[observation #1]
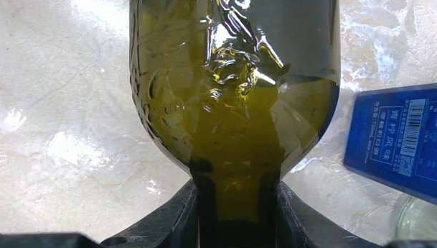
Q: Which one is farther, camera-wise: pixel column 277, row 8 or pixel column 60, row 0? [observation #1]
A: pixel column 60, row 0
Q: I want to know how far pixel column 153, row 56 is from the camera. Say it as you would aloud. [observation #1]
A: four inches
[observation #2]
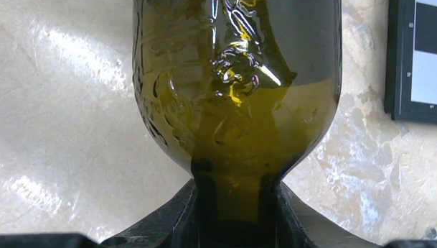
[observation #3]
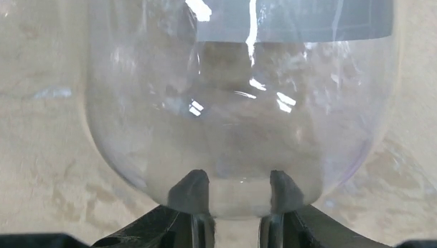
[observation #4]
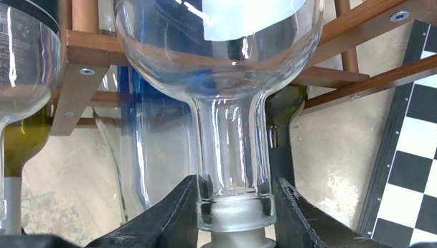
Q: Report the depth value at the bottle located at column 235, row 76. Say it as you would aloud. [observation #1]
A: four inches
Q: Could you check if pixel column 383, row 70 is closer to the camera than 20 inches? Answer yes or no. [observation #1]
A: yes
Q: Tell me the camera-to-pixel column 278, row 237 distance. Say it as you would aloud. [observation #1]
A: four inches
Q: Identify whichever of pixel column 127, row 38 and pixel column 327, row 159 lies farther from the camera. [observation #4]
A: pixel column 327, row 159
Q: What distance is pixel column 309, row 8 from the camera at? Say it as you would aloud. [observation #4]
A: five inches
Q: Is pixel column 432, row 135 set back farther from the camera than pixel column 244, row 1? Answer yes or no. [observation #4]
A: yes
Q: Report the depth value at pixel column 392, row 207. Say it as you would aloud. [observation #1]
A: nine inches
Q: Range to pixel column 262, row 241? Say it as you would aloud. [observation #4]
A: five inches
